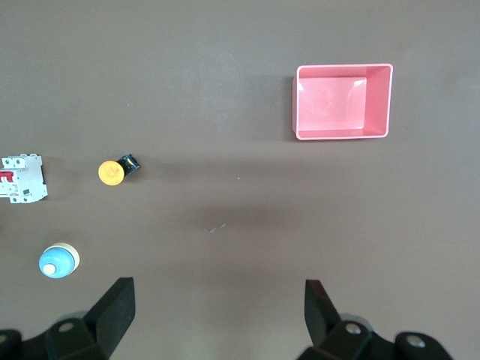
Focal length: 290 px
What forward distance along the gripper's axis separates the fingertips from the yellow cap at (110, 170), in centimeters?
28.9cm.

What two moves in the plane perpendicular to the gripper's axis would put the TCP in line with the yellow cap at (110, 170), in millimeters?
Left by 188mm, then up by 43mm.

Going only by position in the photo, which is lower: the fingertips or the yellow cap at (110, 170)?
The fingertips.

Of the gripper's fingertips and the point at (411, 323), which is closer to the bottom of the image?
The point at (411, 323).

